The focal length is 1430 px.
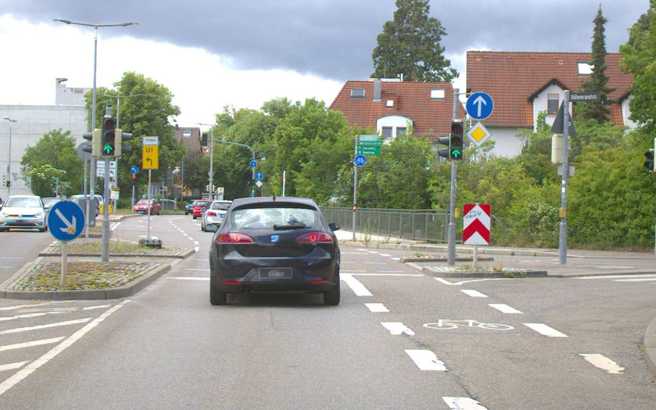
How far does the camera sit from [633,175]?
137ft

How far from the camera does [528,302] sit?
2002cm

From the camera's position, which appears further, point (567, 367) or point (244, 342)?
point (244, 342)

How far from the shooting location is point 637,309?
1925 cm

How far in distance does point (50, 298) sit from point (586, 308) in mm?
7333

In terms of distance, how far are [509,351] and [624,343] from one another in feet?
5.53

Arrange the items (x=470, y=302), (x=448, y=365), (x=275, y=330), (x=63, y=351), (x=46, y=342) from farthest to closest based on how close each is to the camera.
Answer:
(x=470, y=302) > (x=275, y=330) > (x=46, y=342) > (x=63, y=351) > (x=448, y=365)

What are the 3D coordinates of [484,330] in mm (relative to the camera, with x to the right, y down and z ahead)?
(1708, 1365, 15684)

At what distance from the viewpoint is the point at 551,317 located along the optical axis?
58.0ft

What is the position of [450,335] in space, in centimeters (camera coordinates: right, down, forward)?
(129, 136, 1505)

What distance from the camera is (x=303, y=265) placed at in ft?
58.5

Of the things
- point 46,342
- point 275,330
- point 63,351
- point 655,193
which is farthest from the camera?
point 655,193

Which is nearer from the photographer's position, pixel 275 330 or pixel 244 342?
pixel 244 342

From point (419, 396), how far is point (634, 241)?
3160cm

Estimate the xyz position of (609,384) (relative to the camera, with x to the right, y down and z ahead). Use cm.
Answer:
(224, 142, 1143)

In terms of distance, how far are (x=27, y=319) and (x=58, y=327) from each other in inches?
50.1

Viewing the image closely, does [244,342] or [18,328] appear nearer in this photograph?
[244,342]

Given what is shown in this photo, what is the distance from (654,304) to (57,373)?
10839 mm

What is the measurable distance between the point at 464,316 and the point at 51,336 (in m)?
5.34

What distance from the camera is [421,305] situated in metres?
19.2

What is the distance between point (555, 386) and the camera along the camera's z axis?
36.6 ft

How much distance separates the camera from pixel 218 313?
58.7 ft

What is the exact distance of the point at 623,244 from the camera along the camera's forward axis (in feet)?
134
